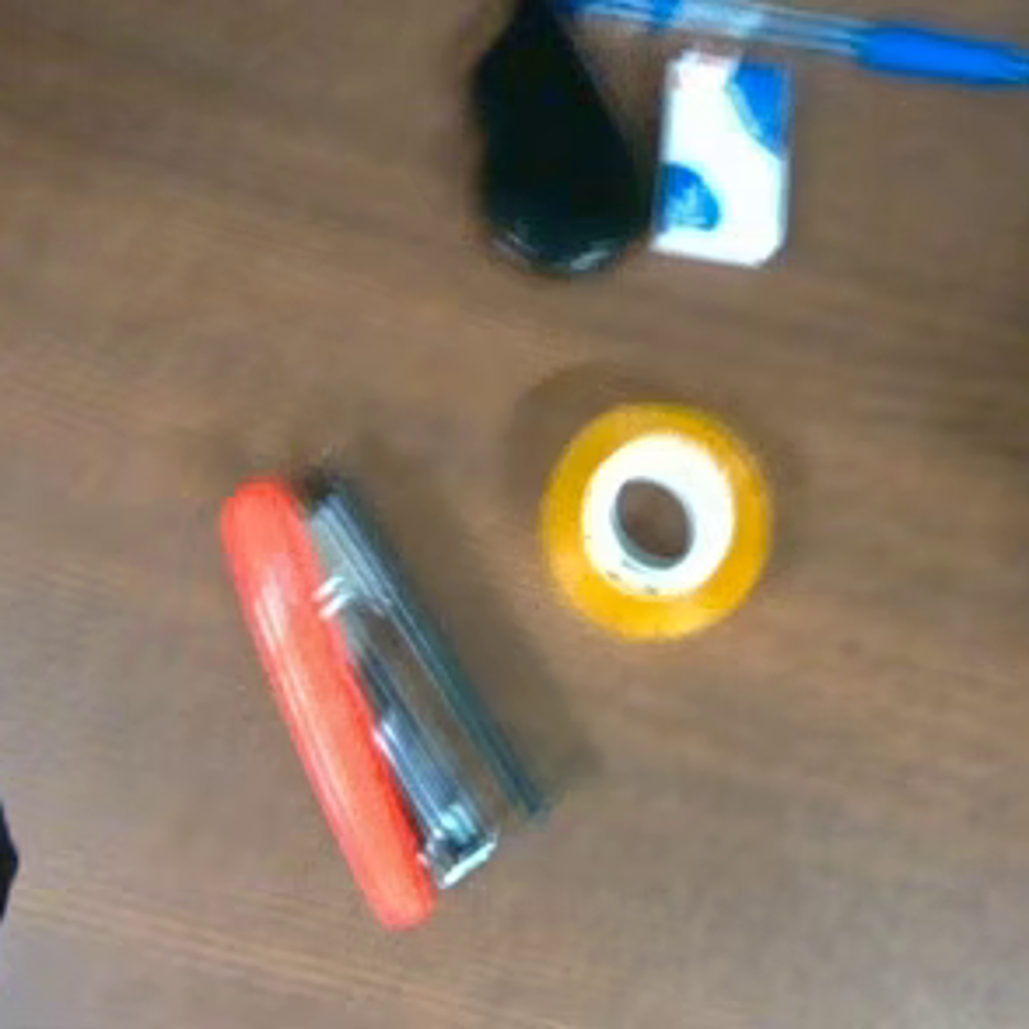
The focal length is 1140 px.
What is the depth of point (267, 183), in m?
0.30
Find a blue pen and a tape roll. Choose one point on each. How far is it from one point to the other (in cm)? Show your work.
Blue pen: pixel (908, 50), depth ≈ 32.1 cm
Tape roll: pixel (659, 446), depth ≈ 27.9 cm
Gap across the image ≈ 13.3 cm
Depth gap = 32.1 − 27.9 = 4.2 cm
Distance = √(gap across the image² + depth gap²) = √(13.3² + 4.2²) = 13.9 cm
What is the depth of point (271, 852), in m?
0.27
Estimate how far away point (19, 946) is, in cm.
25.8
